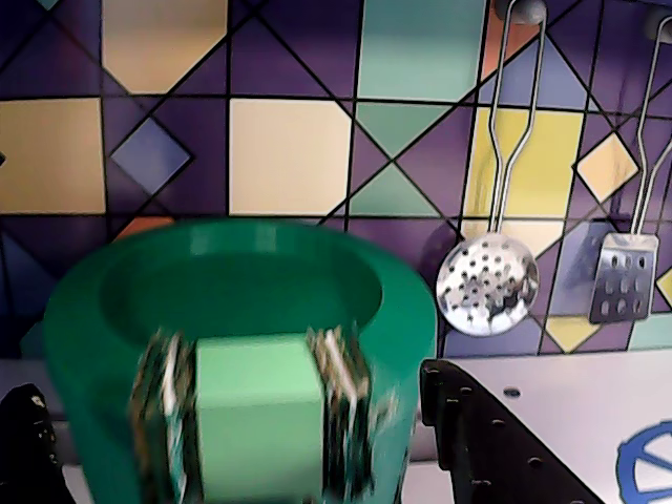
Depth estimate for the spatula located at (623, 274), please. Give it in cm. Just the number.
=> 39.2
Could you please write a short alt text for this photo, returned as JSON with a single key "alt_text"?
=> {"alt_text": "A green container and a light green block in front of a colorful tiled backdrop with hanging metal utensils"}
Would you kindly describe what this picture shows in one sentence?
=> A light green block is seen close up in front of a round green container, with dark gripper parts at the edges and metal kitchen utensils hanging against a multicolored geometric tile pattern.
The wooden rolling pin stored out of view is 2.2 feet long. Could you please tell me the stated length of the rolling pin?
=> 2.2 feet
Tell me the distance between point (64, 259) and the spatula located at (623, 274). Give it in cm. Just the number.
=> 30.3
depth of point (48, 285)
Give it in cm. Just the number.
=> 33.2
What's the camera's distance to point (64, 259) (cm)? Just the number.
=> 32.8
